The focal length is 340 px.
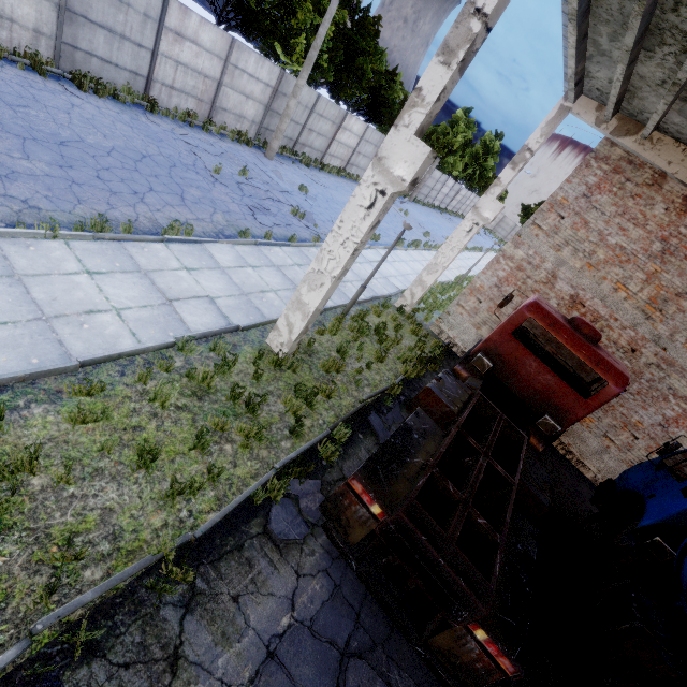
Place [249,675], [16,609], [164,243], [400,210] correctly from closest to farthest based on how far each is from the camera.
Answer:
[16,609] < [249,675] < [164,243] < [400,210]

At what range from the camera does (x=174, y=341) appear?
615 cm

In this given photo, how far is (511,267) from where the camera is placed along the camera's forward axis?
11.7 m

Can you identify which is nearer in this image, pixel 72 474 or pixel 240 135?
pixel 72 474

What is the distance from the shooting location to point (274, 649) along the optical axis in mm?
3959

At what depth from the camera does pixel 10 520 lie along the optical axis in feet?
11.6

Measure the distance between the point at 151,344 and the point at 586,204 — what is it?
12152mm

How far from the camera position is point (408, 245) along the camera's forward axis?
69.5 ft

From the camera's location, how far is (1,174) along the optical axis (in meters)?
6.95

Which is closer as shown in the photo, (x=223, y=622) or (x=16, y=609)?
(x=16, y=609)

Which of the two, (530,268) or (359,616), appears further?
(530,268)

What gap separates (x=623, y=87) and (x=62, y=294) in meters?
11.8

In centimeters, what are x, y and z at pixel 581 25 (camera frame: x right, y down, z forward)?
(435, -582, 628)

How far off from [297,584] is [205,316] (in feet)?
16.9

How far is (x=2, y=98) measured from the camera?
888cm

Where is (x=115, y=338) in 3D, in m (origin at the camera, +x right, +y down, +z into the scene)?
(-3.79, -0.08, 5.70)

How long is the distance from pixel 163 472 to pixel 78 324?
288cm

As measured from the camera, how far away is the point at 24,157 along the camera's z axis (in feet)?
25.3

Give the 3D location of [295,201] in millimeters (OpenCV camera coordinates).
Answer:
(-2186, -6509, 15719)

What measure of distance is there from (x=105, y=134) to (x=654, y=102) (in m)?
14.5

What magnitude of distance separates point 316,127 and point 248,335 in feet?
62.9

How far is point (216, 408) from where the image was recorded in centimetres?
580

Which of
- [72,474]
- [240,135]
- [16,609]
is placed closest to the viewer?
[16,609]
